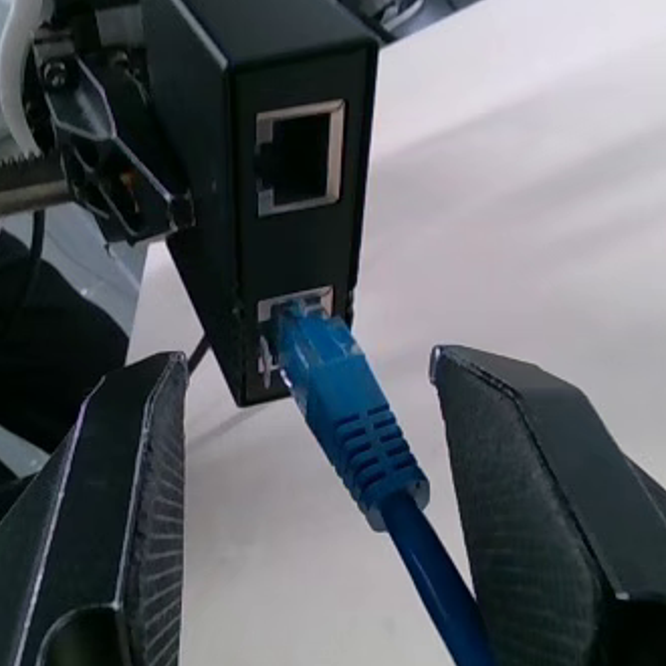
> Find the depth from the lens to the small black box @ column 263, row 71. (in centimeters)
9.7 cm from the camera.
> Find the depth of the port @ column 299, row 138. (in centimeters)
10.4 cm from the camera.
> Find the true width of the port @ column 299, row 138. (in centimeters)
I'd say 1.2 cm.
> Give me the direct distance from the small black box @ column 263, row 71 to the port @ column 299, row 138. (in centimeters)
The distance is about 1.1 cm.
